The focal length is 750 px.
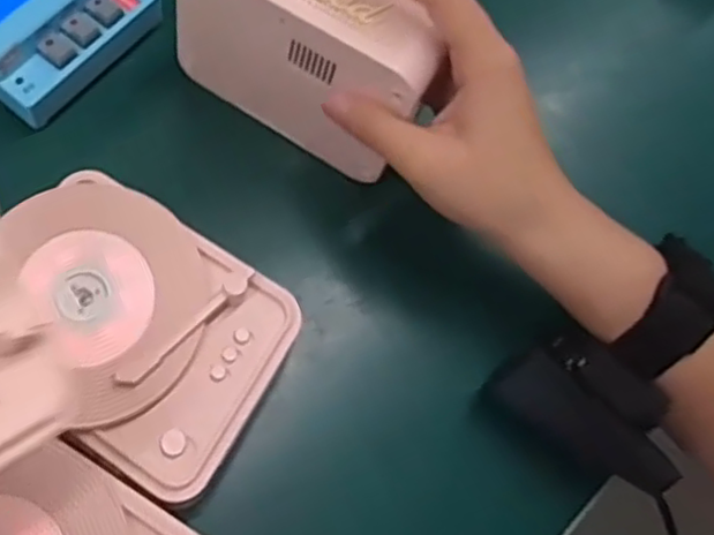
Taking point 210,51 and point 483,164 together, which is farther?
point 210,51

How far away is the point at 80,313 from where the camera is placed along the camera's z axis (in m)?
0.30

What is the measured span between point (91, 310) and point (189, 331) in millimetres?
41

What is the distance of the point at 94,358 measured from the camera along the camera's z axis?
0.29 m

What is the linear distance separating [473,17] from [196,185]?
0.18 meters

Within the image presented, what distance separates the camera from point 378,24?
0.31m

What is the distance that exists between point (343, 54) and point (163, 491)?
19.1 centimetres

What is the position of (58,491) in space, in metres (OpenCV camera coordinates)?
(-0.111, 0.082, 0.277)

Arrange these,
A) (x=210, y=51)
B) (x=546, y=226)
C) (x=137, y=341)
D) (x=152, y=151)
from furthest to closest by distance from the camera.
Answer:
(x=152, y=151) → (x=210, y=51) → (x=546, y=226) → (x=137, y=341)

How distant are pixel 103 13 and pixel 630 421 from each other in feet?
1.01

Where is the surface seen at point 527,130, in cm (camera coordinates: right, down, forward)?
(6.9, -5.9, 32.6)

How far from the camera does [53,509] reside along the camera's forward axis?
0.901 feet

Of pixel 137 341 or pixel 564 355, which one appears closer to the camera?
pixel 137 341

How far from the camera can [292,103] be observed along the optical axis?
1.218 ft

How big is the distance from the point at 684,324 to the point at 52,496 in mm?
254

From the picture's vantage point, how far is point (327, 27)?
12.26 inches

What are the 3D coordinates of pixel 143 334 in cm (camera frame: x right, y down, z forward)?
(-8.7, 2.7, 30.0)

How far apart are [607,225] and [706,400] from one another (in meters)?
0.09

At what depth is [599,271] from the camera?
13.25 inches

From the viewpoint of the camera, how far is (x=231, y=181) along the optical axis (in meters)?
0.42

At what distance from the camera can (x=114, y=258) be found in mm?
308

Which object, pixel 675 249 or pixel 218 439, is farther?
pixel 675 249

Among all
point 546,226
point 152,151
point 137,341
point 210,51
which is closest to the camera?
point 137,341
